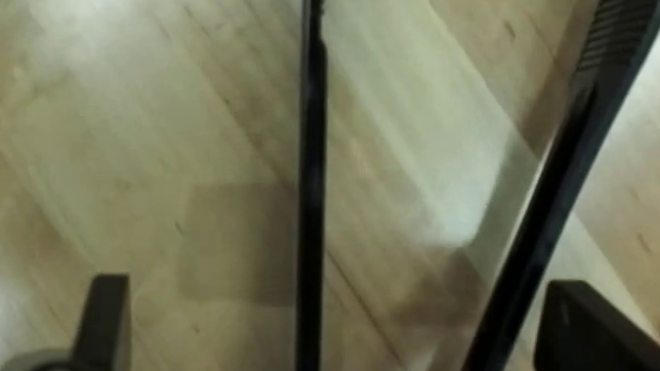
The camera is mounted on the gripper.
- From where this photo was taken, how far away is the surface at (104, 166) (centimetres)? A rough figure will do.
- 18 cm.
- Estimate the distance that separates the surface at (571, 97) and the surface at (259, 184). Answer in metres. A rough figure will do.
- 0.07 m.
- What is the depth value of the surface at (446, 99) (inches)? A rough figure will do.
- 7 in.
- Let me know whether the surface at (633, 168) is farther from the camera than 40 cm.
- No.
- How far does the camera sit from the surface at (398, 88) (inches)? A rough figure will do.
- 7 in.
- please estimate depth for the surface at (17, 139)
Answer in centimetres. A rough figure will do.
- 18 cm.
